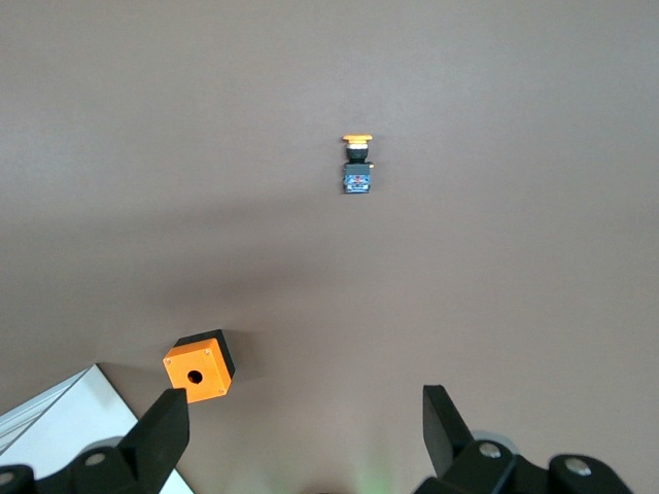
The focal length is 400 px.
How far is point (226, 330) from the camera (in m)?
0.62
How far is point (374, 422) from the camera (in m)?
0.66
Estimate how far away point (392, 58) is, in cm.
52.4
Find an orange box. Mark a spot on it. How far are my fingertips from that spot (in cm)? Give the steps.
Where the fingertips would meet: pixel (305, 393), depth: about 16.4 cm
Orange box: pixel (200, 367), depth: about 56.3 cm
Ahead = object depth - fingertip depth = 56.3 - 16.4 = 39.9 cm
Right of the fingertips: about -17.6 cm
Down from the fingertips: about 11.0 cm
Straight-line distance = sqrt(ahead^2 + right^2 + down^2) = sqrt(39.9^2 + (-17.6)^2 + 11.0^2) = 45.0 cm
